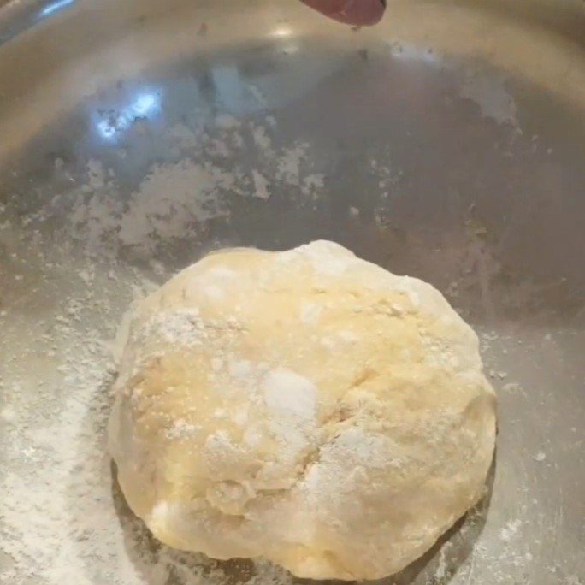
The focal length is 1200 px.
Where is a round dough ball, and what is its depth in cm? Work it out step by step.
Pixel: (301, 412)
Endpoints: (116, 385), (493, 440)
Size in the image = sqrt((493 - 116)^2 + (440 - 385)^2) = 381 px
True size ≈ 14.5 cm
Depth = focal length * true size / size in the image = 1200 * 14.5 / 381 = 45.7 cm
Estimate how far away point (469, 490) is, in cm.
47.1
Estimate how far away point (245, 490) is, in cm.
44.8
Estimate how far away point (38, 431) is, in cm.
50.6
